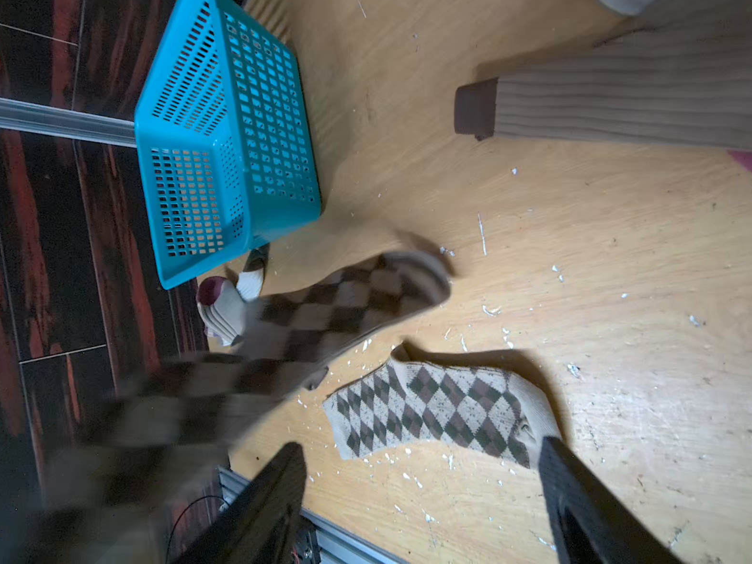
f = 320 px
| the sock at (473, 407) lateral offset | 51 millimeters to the right |
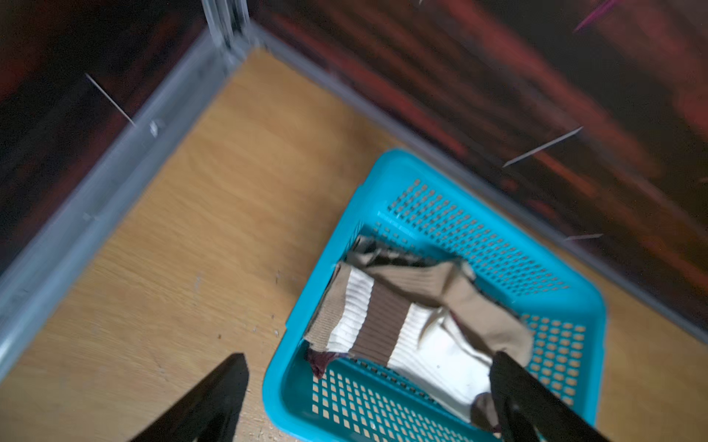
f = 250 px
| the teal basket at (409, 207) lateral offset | 67 millimeters to the right |
